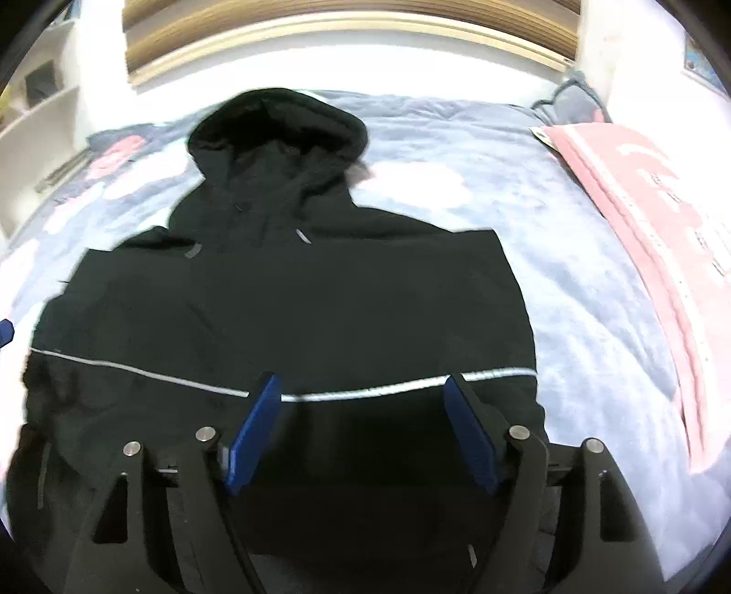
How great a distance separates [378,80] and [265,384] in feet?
2.62

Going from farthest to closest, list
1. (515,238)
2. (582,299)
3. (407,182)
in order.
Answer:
(407,182) → (515,238) → (582,299)

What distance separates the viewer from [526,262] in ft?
0.86

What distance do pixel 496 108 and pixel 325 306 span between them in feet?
2.36

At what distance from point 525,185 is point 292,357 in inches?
16.57

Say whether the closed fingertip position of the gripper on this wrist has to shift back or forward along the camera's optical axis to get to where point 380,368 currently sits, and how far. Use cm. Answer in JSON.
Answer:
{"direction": "forward", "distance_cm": 2.2}

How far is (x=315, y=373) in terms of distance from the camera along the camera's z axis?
0.15 meters

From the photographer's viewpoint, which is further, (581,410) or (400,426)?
(581,410)

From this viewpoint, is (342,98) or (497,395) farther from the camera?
(342,98)

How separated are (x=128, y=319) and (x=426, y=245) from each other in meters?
0.26

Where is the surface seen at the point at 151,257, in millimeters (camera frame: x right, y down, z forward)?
(-219, -50, 226)

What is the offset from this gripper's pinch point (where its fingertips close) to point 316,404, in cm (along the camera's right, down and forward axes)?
(-2.6, 1.6, 1.3)

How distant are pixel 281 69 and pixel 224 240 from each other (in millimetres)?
654

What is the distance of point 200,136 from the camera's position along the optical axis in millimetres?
312

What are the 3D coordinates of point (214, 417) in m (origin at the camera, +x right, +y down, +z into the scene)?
(-0.091, 0.068, 0.144)

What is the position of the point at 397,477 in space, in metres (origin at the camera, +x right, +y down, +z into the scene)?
(0.016, 0.085, 0.120)

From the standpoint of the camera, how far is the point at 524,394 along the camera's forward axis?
0.452 ft

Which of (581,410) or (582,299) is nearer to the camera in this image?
(581,410)

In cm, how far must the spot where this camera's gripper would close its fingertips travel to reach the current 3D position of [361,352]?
3.0

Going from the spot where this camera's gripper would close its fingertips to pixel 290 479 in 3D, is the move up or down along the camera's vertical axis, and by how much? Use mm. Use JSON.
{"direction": "down", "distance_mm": 51}

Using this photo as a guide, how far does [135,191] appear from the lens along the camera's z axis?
36.5cm

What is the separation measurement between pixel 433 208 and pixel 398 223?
8.0 cm

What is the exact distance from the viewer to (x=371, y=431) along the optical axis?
0.13m

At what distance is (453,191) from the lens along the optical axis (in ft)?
1.11

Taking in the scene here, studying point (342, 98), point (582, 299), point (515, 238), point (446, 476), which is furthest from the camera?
point (342, 98)

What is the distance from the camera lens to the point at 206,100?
0.58 metres

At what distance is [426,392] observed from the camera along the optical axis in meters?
0.14
